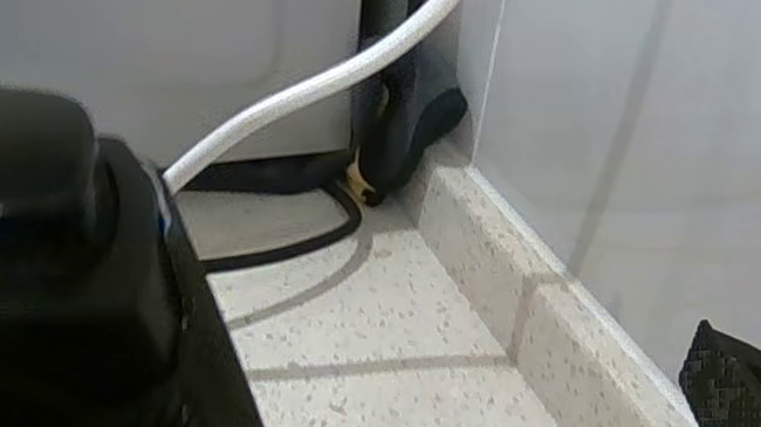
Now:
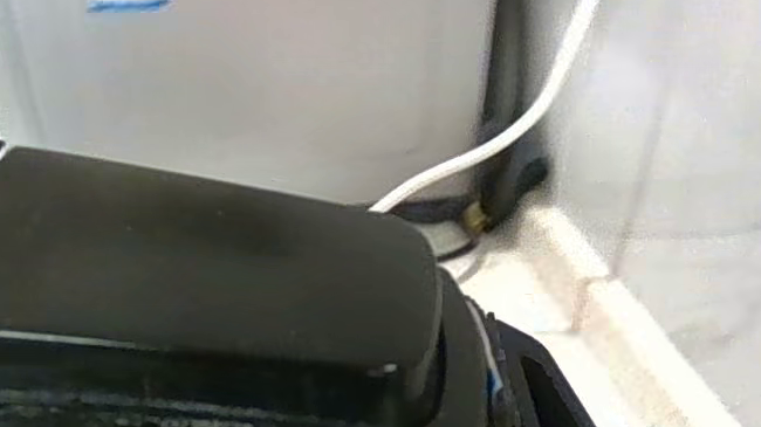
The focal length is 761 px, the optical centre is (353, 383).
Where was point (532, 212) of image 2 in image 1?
[441, 172]
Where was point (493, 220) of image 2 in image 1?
[382, 186]
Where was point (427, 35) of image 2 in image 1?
out of view
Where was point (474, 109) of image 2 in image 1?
[350, 13]
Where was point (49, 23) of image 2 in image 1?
out of view
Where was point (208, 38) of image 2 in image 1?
out of view
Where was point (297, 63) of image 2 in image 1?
out of view
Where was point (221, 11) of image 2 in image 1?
out of view
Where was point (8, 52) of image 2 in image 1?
out of view
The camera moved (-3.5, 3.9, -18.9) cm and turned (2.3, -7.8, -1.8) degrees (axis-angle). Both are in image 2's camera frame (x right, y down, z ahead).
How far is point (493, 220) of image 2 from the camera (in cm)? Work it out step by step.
Match in image 1: (382, 186)
Lens distortion: small
With the camera's turn undone = (382, 186) rotated by (-2.3, 7.8, 1.8) degrees = (492, 218)
Disparity in y = 218 - 220 = -2 px, too small to triangulate
Estimated depth ≈ 58.3 cm
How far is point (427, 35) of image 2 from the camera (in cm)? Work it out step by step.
Match in image 1: out of view, so can't triangulate
Estimated depth ≈ 50.7 cm
